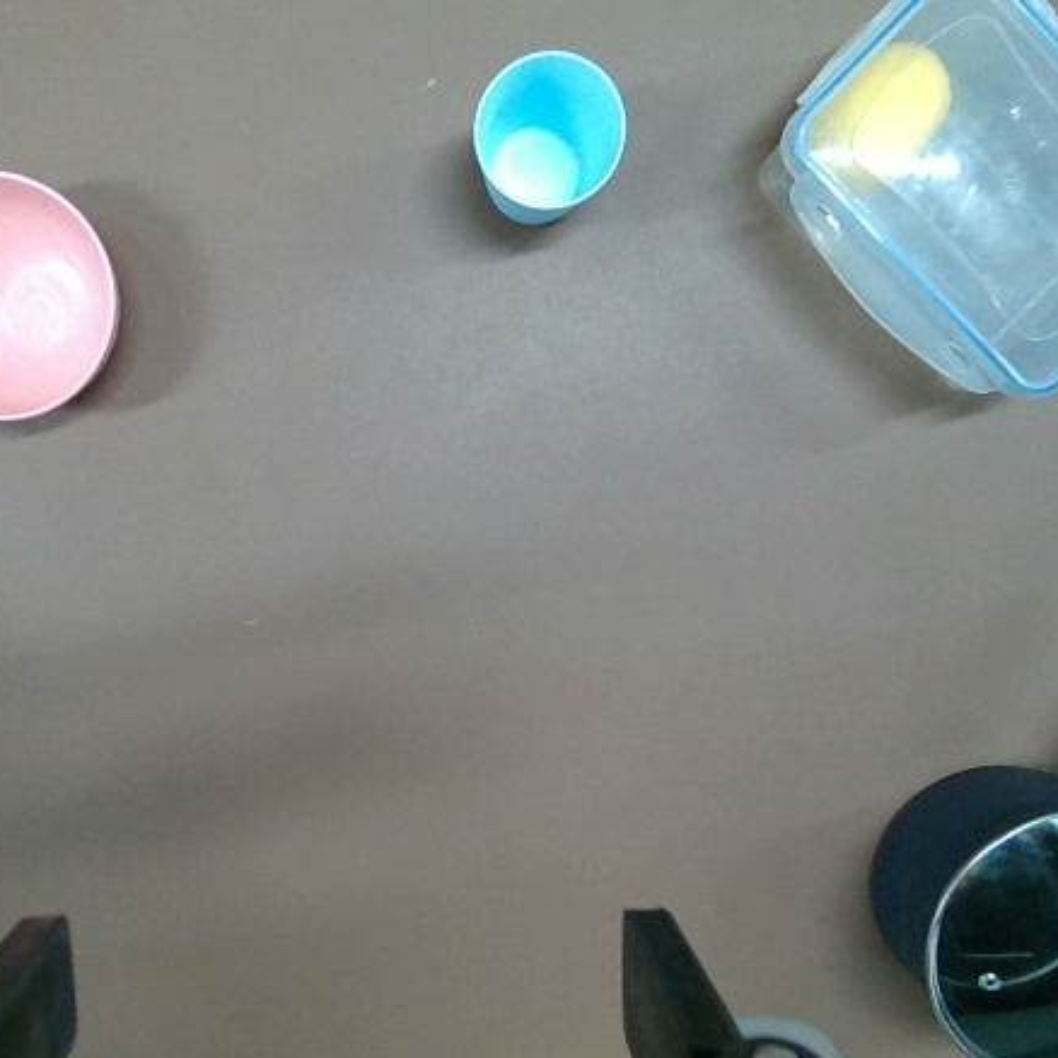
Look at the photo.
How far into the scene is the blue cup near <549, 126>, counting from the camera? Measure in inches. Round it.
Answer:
21in
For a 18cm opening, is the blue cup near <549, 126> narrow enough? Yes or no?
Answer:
yes
